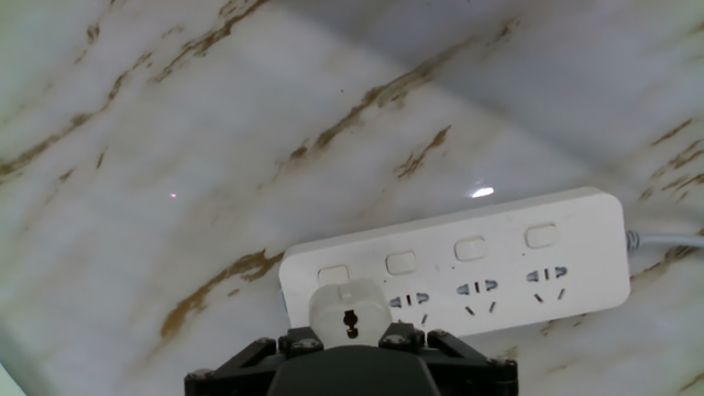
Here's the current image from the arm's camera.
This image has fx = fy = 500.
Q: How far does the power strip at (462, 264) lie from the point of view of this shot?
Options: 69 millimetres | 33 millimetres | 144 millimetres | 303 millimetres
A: 303 millimetres
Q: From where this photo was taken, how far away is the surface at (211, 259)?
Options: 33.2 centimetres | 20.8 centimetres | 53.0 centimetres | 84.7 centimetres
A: 33.2 centimetres
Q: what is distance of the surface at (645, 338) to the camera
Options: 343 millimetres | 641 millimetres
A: 343 millimetres
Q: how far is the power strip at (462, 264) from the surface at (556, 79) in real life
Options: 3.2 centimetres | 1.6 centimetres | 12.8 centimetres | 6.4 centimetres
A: 12.8 centimetres
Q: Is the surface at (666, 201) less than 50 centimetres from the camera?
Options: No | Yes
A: Yes
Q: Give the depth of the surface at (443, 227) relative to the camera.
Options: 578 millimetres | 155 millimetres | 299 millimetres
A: 299 millimetres
